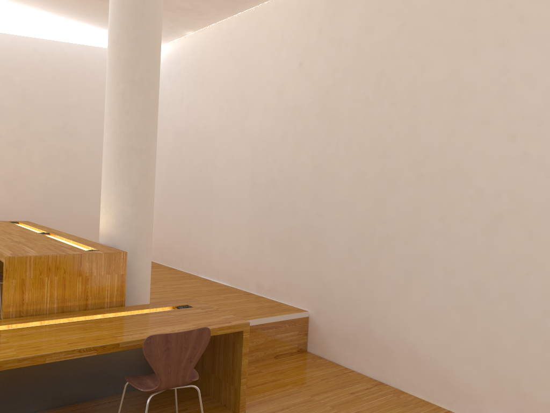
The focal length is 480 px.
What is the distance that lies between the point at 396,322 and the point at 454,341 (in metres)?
0.50

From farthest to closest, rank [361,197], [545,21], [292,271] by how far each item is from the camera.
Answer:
[292,271]
[361,197]
[545,21]

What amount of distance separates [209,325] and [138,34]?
2354mm

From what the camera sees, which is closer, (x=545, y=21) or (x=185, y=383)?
(x=185, y=383)

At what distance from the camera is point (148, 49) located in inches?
151

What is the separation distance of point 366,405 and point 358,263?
1142 millimetres

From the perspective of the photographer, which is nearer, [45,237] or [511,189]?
[511,189]

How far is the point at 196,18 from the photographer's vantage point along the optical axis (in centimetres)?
580

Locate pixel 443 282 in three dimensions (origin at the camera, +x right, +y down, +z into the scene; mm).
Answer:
(1201, 540, 3386)

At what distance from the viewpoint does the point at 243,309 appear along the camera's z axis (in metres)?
4.40

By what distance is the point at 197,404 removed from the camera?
3.21 meters

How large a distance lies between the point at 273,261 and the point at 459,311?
81.5 inches

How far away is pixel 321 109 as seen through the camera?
14.5ft

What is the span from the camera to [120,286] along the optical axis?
3.33 meters

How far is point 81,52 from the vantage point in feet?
21.6

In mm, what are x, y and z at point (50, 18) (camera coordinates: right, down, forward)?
(-2922, -2447, 6191)

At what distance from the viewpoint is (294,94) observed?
472 cm

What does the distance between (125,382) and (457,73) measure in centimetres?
318

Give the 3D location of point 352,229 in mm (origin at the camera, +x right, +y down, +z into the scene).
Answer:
(659, 200, 4075)

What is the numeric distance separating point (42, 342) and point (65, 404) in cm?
84

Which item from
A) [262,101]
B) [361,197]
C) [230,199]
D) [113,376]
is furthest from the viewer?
[230,199]

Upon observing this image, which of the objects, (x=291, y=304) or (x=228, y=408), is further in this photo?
(x=291, y=304)

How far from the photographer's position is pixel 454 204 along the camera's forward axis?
3338mm
